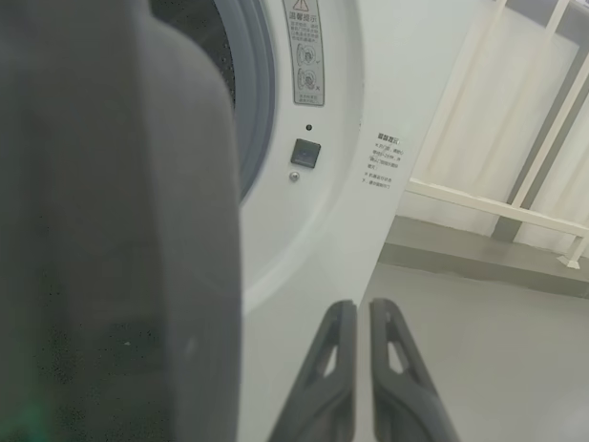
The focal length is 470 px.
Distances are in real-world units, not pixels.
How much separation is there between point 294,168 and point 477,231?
133.3cm

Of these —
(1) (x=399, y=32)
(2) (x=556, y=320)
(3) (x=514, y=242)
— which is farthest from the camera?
(3) (x=514, y=242)

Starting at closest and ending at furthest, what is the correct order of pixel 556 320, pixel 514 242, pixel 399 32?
pixel 399 32 < pixel 556 320 < pixel 514 242

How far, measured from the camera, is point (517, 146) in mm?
1380

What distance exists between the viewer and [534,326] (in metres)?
1.165

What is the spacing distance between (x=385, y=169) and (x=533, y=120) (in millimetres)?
1170

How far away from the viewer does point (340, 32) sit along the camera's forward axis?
353 millimetres

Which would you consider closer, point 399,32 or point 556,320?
point 399,32

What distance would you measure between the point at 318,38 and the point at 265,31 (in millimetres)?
38

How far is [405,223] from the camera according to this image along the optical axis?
146.3 centimetres

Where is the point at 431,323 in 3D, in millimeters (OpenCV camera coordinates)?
(313, 236, 1050)

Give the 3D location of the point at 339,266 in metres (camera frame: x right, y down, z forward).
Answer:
(0.041, 0.042, 0.434)

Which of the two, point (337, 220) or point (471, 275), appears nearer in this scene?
point (337, 220)

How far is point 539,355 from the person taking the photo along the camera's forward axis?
104.6 cm

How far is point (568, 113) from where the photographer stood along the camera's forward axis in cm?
129.5

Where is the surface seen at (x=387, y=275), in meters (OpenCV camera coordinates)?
(0.236, 0.141, 1.196)

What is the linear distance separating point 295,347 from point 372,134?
0.727 ft

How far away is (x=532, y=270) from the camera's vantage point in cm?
139.5

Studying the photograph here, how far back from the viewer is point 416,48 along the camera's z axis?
353 millimetres

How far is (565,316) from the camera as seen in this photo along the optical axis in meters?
1.277

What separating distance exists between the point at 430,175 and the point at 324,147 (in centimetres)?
107.1

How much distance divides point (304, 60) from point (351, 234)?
0.499 ft
